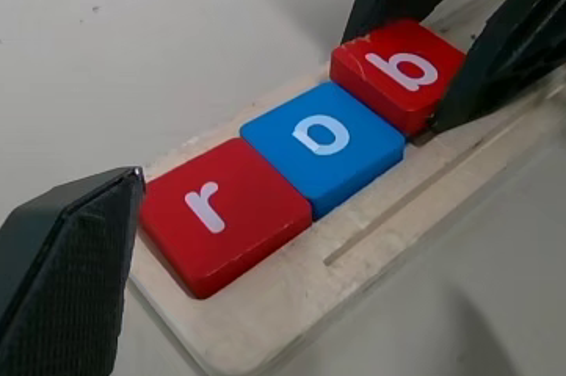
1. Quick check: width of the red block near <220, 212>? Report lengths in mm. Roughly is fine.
Approximately 33 millimetres.
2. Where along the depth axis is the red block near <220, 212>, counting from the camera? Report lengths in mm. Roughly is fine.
About 139 millimetres.
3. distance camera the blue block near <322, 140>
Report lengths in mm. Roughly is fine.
Its depth is about 154 millimetres.
